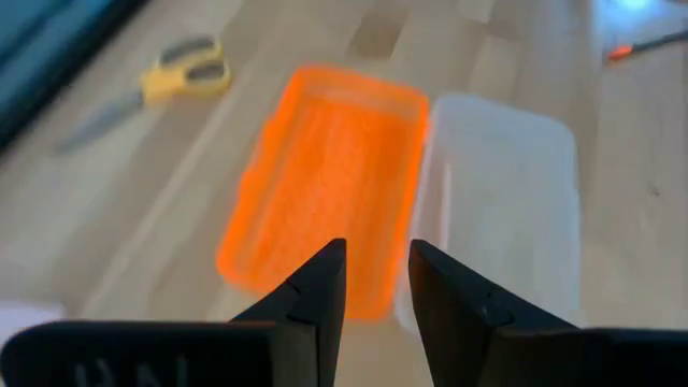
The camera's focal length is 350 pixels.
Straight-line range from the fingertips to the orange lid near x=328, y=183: 8.5 inches.
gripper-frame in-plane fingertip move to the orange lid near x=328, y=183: 1.1 inches to the left, 1.7 inches down.
